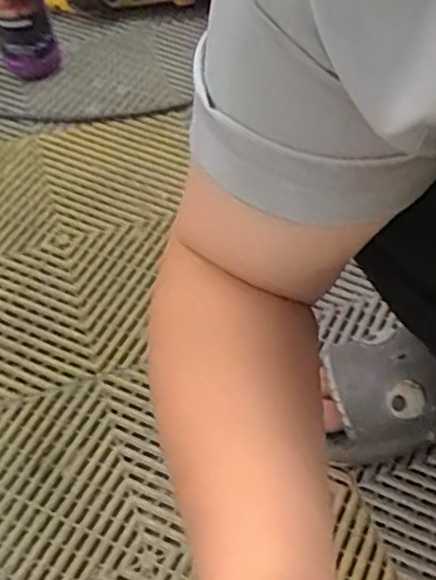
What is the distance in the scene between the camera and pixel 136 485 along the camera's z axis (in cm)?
62.7

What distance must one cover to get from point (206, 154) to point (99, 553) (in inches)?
16.21

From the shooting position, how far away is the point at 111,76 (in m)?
0.97

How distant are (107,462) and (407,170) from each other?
45.9cm

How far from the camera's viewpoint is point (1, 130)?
0.91 meters

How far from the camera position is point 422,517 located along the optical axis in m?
0.59

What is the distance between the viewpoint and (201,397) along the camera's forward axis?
322 mm

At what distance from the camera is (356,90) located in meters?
0.24

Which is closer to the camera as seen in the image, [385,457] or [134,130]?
[385,457]

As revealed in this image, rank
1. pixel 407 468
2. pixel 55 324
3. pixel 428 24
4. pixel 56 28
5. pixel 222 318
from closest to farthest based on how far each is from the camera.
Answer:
1. pixel 428 24
2. pixel 222 318
3. pixel 407 468
4. pixel 55 324
5. pixel 56 28

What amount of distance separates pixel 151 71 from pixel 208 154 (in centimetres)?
70.8

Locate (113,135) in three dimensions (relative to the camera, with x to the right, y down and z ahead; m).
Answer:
(-0.137, -0.205, 0.911)

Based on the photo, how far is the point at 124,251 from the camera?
0.80 meters

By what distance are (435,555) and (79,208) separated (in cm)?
56.6

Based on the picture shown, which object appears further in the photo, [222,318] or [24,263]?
[24,263]

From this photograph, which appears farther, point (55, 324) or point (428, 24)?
point (55, 324)

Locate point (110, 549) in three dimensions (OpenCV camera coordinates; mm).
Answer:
(-97, 234, 587)

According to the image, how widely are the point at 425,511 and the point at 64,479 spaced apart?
0.34 meters

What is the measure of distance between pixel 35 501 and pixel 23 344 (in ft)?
0.61

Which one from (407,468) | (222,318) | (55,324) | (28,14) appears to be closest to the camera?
(222,318)

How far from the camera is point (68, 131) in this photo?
2.975 feet

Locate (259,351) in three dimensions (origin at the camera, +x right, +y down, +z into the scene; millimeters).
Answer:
(22, 33, 345)

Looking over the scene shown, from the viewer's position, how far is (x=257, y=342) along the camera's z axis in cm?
34.7
